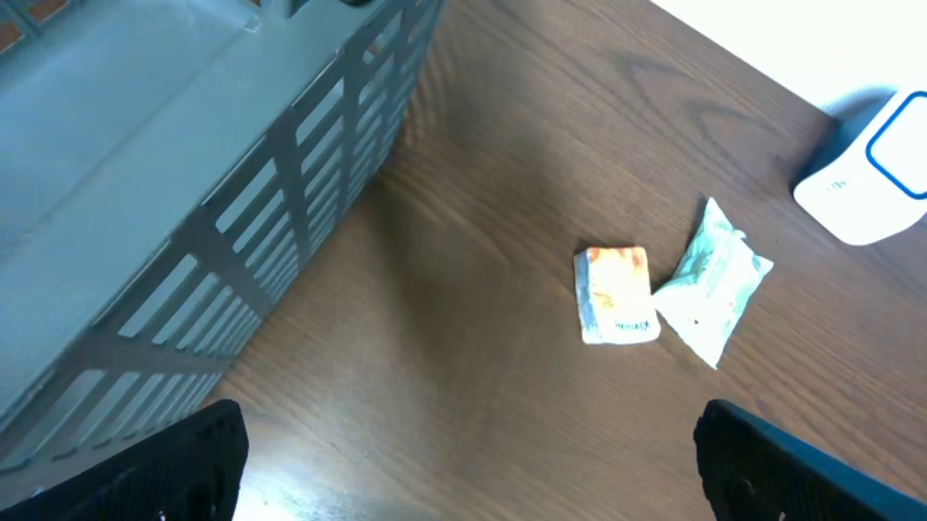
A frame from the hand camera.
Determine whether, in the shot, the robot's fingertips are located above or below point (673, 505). Above
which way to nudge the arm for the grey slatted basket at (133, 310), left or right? Left
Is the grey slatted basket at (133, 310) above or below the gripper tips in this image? Above
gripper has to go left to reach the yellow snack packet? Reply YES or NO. NO
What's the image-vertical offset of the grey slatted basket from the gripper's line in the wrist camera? Up: 0.7 cm
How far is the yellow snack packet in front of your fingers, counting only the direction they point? 23.4 cm
